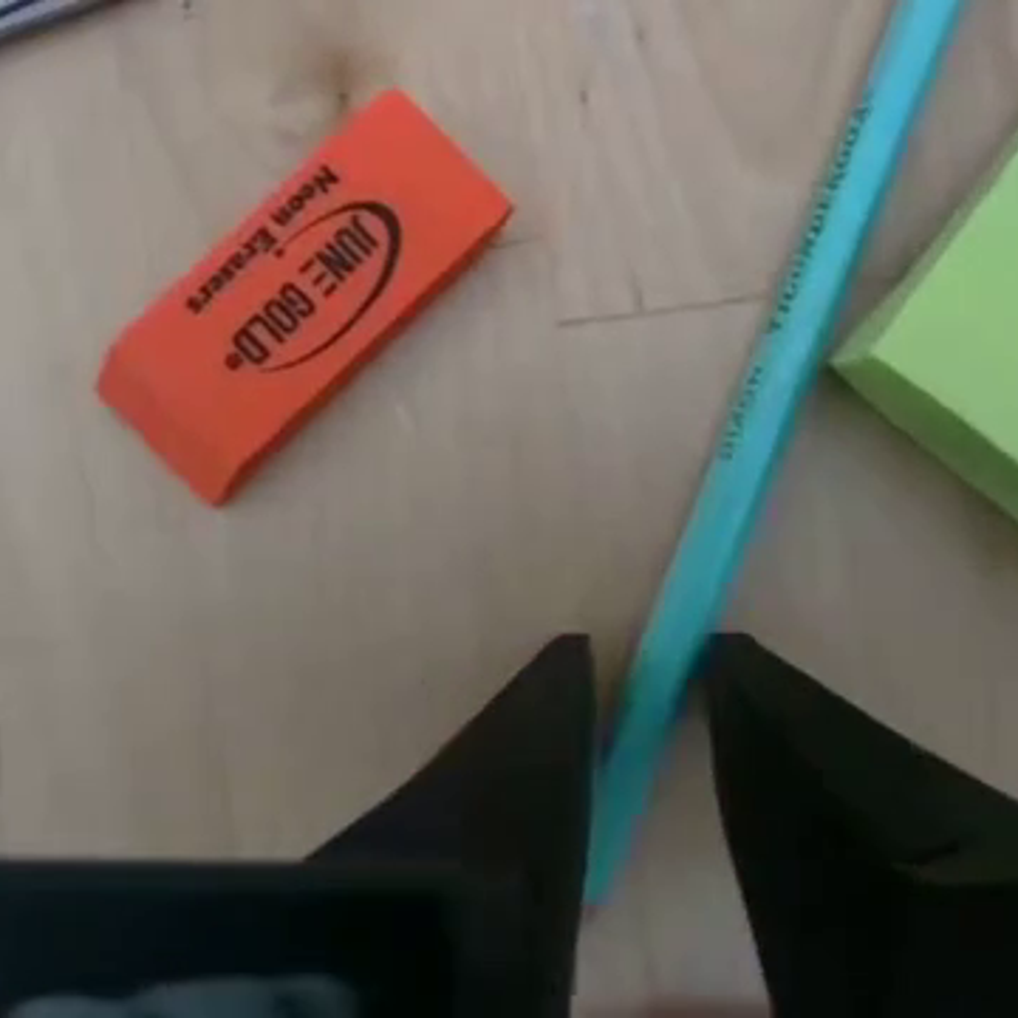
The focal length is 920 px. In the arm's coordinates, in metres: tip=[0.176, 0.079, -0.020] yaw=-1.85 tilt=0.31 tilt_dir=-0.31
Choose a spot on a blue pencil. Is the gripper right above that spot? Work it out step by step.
Blue pencil: pixel (798, 329)
Spot straight below the gripper: (643, 670)
Error right in the image ≈ 0.017 m
Error up in the image ≈ 0.040 m
Image right, in the arm's axes = (cos(yaw), sin(yaw)) = (cos(-1.85), sin(-1.85)) = (-0.276, -0.961)
Image up, in the arm's axes = (-sin(yaw), cos(yaw)) = (0.961, -0.276)
Move = error right · image right + error up · image up = 0.017 · (-0.276, -0.961) + 0.040 · (0.961, -0.276) = (0.034, -0.027) m
New position = tip + move = (0.176, 0.079) + (0.034, -0.027) = (0.210, 0.052) m
Distance to move = √(0.034² + (-0.027)²) = 0.043 m
Lined up (within 0.02 m)? 0.043 ≥ 0.02, so no
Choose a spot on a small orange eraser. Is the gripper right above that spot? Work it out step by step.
Small orange eraser: pixel (264, 326)
Spot straight below the gripper: (643, 670)
Error right in the image ≈ -0.041 m
Error up in the image ≈ 0.039 m
Image right, in the arm's axes = (cos(yaw), sin(yaw)) = (cos(-1.85), sin(-1.85)) = (-0.276, -0.961)
Image up, in the arm's axes = (-sin(yaw), cos(yaw)) = (0.961, -0.276)
Move = error right · image right + error up · image up = -0.041 · (-0.276, -0.961) + 0.039 · (0.961, -0.276) = (0.049, 0.029) m
New position = tip + move = (0.176, 0.079) + (0.049, 0.029) = (0.225, 0.108) m
Distance to move = √(0.049² + 0.029²) = 0.057 m
Lined up (within 0.02 m)? 0.057 ≥ 0.02, so no
